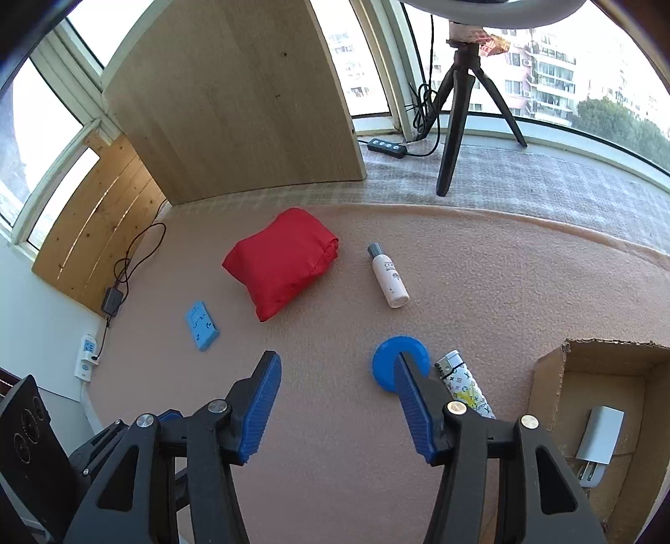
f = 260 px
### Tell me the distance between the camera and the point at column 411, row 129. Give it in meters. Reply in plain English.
In camera coordinates, the point at column 411, row 129 has a depth of 0.333 m.

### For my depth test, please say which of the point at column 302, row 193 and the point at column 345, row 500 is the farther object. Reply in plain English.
Of the point at column 302, row 193 and the point at column 345, row 500, the camera is farther from the point at column 302, row 193.

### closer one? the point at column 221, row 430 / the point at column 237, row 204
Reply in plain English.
When the point at column 221, row 430 and the point at column 237, row 204 are compared by distance to the camera, the closer is the point at column 221, row 430.

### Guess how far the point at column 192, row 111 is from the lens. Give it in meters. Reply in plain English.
The range from the camera to the point at column 192, row 111 is 0.311 m.

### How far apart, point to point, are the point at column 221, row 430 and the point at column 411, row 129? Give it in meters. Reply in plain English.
The vector from the point at column 221, row 430 to the point at column 411, row 129 has a length of 0.425 m.

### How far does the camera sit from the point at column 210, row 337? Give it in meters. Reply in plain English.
Measured from the camera, the point at column 210, row 337 is 0.303 m away.

